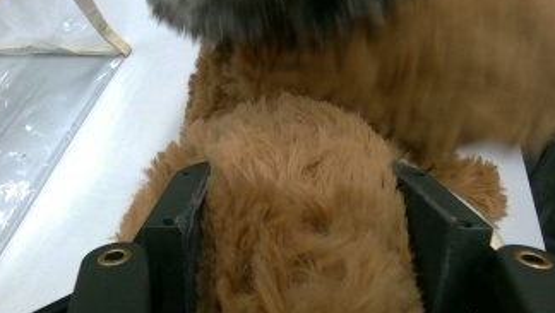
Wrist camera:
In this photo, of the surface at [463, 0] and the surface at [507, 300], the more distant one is the surface at [463, 0].
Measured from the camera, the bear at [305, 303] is 7 centimeters away.
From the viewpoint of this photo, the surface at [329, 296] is 7 centimeters away.
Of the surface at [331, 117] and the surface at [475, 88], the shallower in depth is the surface at [331, 117].
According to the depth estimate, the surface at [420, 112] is 14 centimeters from the camera.
